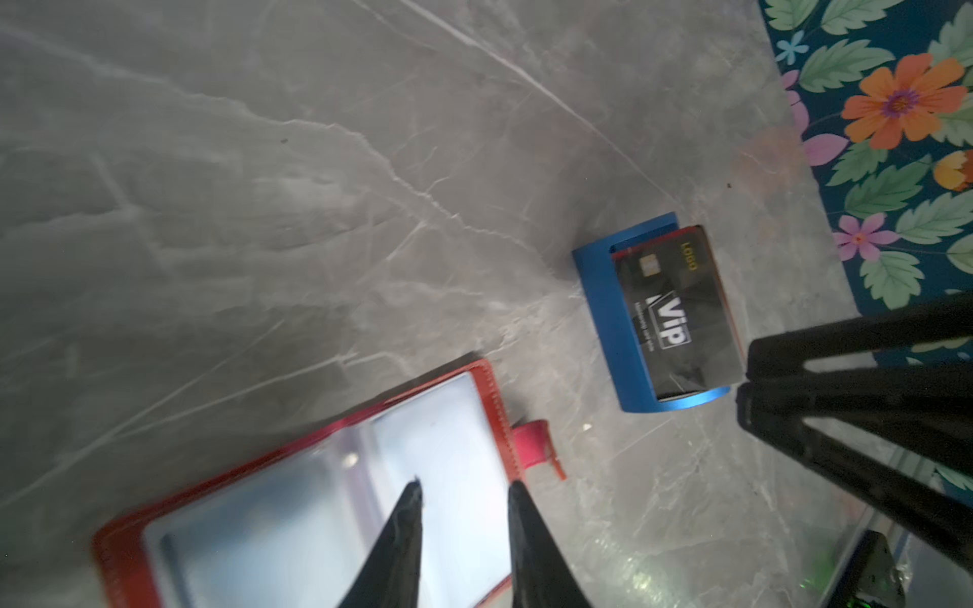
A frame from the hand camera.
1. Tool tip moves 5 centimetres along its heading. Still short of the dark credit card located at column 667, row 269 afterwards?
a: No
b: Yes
b
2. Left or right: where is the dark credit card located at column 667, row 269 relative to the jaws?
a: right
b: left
a
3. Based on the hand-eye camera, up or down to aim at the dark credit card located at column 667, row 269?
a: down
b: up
b
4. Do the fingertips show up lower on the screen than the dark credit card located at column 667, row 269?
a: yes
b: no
a
